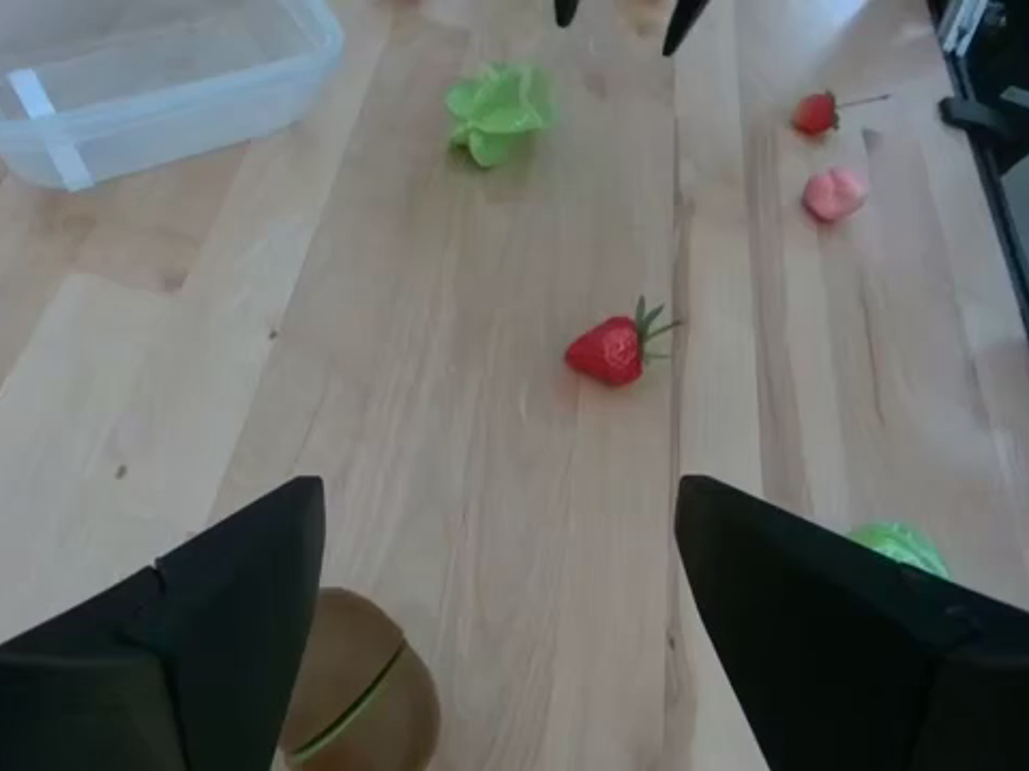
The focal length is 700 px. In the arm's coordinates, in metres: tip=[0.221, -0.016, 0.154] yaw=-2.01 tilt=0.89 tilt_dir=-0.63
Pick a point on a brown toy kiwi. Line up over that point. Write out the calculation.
Brown toy kiwi: pixel (361, 727)
Going straight down, the gripper lands at: (388, 648)
Gap right in the picture ≈ -0.007 m
Gap up in the picture ≈ -0.023 m
Picture right, in the arm's axes = (cos(yaw), sin(yaw)) = (cos(-2.01), sin(-2.01)) = (-0.425, -0.905)
Picture up, in the arm's axes = (-sin(yaw), cos(yaw)) = (0.905, -0.425)
Move = gap right × picture right + gap up × picture up = -0.007 × (-0.425, -0.905) + (-0.023) × (0.905, -0.425) = (-0.018, 0.016) m
Goal = tip + move = (0.221, -0.016) + (-0.018, 0.016) = (0.203, 0.000) m
Distance to move = √((-0.018)² + 0.016²) = 0.024 m
Already lined up (within 0.02 m)? 0.024 ≥ 0.02, so no
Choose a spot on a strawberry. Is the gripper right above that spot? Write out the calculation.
Strawberry: pixel (607, 354)
Going straight down, the gripper lands at: (388, 648)
Gap right in the picture ≈ 0.097 m
Gap up in the picture ≈ 0.133 m
Picture right, in the arm's axes = (cos(yaw), sin(yaw)) = (cos(-2.01), sin(-2.01)) = (-0.425, -0.905)
Picture up, in the arm's axes = (-sin(yaw), cos(yaw)) = (0.905, -0.425)
Move = gap right × picture right + gap up × picture up = 0.097 × (-0.425, -0.905) + 0.133 × (0.905, -0.425) = (0.079, -0.144) m
Goal = tip + move = (0.221, -0.016) + (0.079, -0.144) = (0.300, -0.160) m
Distance to move = √(0.079² + (-0.144)²) = 0.164 m
Lined up (within 0.02 m)? 0.164 ≥ 0.02, so no
